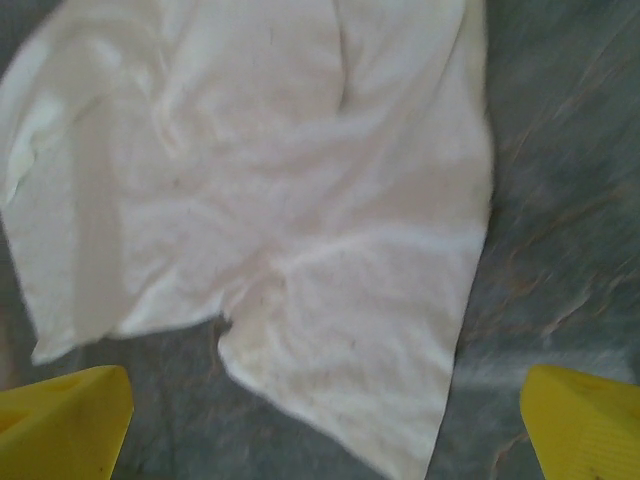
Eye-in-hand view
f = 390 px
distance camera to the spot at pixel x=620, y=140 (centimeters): 18.0
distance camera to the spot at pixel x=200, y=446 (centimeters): 38.8
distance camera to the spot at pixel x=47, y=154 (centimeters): 46.4
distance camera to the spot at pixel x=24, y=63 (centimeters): 45.9
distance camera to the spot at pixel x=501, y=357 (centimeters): 22.3
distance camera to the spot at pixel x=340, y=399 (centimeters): 28.6
